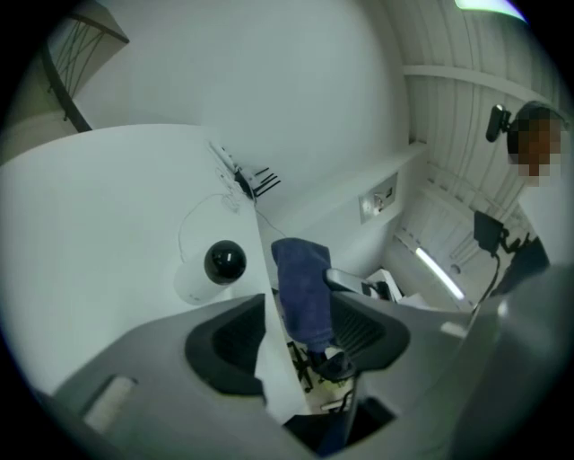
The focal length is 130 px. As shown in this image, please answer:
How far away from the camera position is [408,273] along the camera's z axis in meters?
2.55

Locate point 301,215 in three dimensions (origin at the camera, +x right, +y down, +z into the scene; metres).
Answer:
(0.104, -0.136, 1.348)

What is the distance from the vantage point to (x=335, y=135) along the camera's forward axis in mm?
1010

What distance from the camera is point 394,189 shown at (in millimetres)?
1352

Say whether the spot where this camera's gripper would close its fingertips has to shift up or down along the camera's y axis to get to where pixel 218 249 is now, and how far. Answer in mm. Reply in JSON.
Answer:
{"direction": "up", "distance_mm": 26}

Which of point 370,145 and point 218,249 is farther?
point 370,145

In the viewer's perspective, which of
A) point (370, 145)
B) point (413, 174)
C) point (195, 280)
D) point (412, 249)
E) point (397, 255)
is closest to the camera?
point (195, 280)

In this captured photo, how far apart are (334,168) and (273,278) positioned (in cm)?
141.7

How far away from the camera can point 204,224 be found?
0.31 m

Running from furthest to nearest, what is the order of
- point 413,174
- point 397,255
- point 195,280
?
point 397,255, point 413,174, point 195,280

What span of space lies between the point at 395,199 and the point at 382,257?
2335 mm

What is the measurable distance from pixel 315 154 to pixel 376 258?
117.35 inches

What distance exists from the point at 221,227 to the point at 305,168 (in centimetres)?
98.8

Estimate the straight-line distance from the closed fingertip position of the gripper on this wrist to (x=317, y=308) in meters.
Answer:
0.04

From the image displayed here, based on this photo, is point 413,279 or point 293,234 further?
point 413,279

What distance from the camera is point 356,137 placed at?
1.06 m

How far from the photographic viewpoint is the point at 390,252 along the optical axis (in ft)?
9.73

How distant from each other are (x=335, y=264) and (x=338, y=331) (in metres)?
2.24

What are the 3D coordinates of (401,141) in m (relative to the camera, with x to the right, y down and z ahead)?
(1.320, -1.050, 1.186)

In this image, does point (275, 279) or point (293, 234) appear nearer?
point (293, 234)

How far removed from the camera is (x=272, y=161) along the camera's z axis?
40.02 inches

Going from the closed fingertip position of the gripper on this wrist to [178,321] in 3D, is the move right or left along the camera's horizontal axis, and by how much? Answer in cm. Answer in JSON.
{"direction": "left", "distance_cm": 6.1}

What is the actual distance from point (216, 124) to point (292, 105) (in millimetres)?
556

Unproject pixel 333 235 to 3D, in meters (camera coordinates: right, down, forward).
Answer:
(0.481, 0.082, 1.519)

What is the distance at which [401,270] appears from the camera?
9.033 ft

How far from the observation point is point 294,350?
4.117 ft

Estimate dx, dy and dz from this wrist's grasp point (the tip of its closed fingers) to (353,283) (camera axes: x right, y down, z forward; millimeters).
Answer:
(77, 21, 57)
